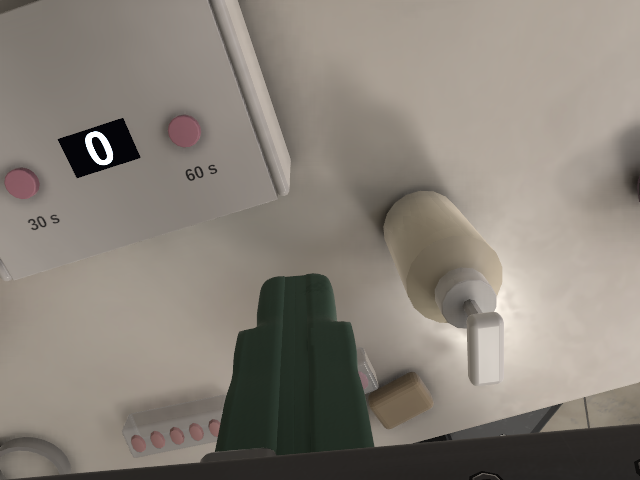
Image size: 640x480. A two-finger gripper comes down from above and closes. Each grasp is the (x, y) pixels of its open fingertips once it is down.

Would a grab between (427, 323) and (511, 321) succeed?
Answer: Yes

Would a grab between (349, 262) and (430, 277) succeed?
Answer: No

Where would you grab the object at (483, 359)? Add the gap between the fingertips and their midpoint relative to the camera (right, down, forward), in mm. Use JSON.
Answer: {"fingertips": [[434, 328], [506, 318]], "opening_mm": 41, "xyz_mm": [84, 47, 306]}

